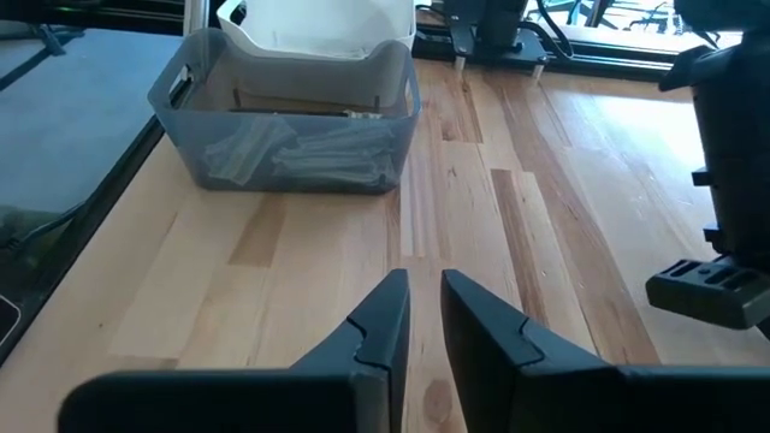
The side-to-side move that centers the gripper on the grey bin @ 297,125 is 3.2 inches to the left.
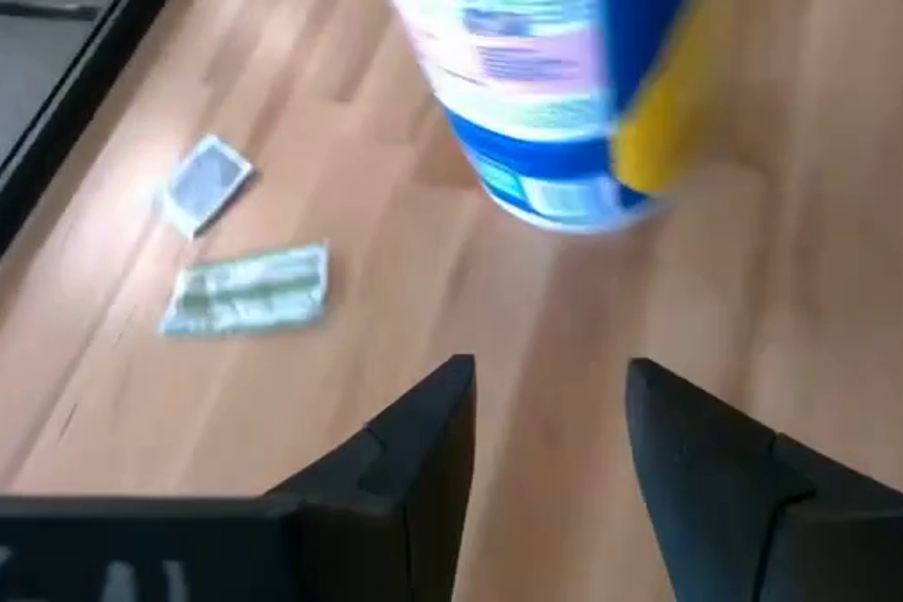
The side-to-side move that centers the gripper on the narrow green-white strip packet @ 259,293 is 5.6 inches to the left.
